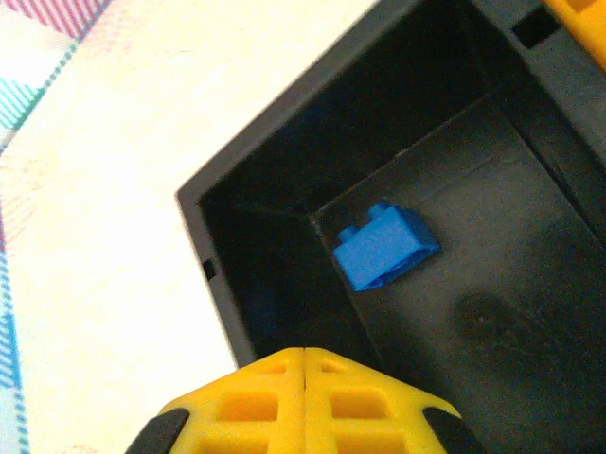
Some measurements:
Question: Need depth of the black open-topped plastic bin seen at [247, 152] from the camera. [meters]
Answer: 0.123

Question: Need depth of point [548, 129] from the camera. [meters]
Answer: 0.095

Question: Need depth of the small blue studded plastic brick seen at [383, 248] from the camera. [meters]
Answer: 0.138

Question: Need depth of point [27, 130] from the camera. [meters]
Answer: 0.414

